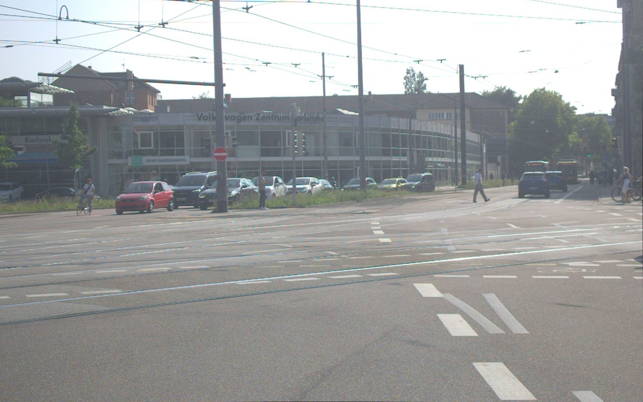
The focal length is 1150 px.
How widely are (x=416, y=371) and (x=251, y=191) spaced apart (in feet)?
141

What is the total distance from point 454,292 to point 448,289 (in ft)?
0.94

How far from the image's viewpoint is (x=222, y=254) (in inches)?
860

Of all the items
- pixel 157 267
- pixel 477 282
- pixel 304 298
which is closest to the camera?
pixel 304 298

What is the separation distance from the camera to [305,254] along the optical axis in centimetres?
2130

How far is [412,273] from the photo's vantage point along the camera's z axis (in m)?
16.8

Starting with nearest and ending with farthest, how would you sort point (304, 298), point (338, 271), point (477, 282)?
point (304, 298) → point (477, 282) → point (338, 271)

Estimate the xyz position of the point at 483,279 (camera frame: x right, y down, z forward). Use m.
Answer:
(2.29, 1.14, 16.03)

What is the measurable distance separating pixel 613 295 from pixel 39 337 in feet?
23.2

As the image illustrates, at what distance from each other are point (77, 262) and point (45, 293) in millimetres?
5553

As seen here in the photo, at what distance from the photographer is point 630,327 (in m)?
11.6

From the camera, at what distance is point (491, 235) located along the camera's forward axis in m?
26.5

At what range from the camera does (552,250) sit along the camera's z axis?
834 inches

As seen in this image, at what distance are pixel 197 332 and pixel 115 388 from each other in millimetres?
2849

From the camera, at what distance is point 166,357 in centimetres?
974

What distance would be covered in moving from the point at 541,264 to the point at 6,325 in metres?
9.24

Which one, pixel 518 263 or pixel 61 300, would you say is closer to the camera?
pixel 61 300

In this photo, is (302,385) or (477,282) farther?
(477,282)

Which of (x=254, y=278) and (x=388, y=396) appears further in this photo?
(x=254, y=278)

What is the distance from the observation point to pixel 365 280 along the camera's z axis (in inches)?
622

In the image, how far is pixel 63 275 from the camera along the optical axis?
17550mm

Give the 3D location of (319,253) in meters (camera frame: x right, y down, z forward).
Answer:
(0.00, 1.05, 21.47)

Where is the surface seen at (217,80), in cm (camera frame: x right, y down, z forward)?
(-425, -482, 4802)
